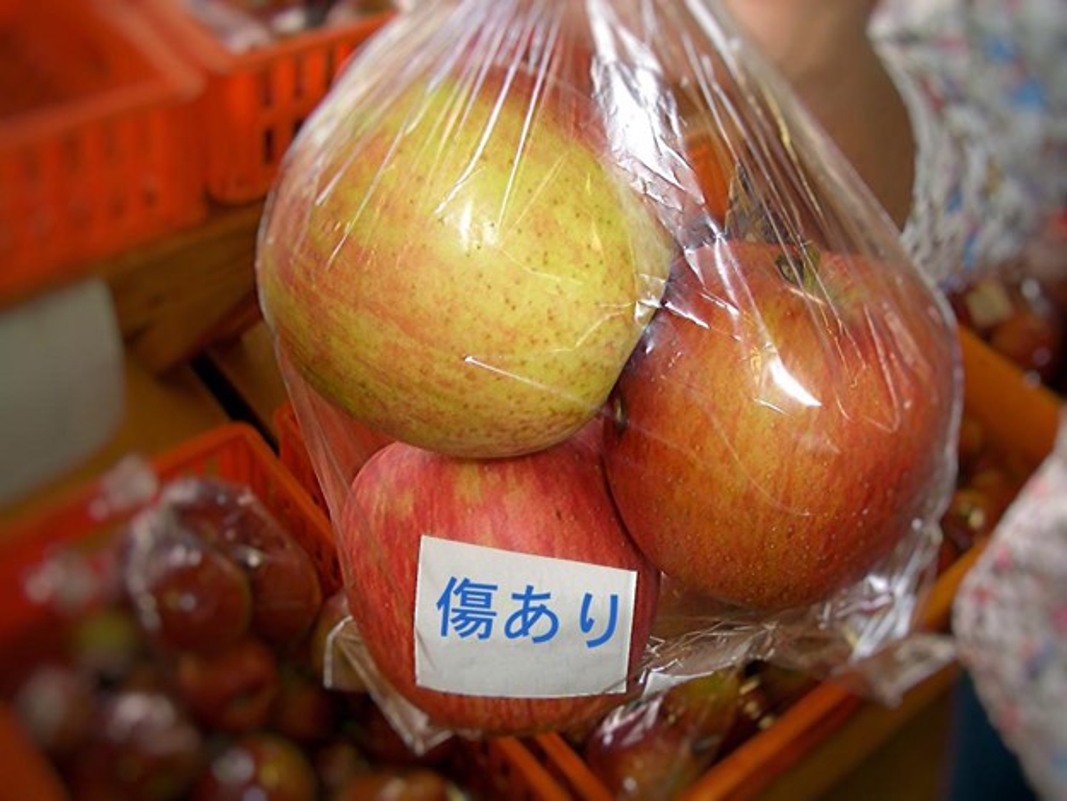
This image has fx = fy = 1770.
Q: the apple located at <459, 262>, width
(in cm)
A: From the image, the width of the apple located at <459, 262> is estimated at 8.7 centimetres.
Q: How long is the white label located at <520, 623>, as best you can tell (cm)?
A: Taking its longest dimension, the white label located at <520, 623> measures about 4.9 centimetres.
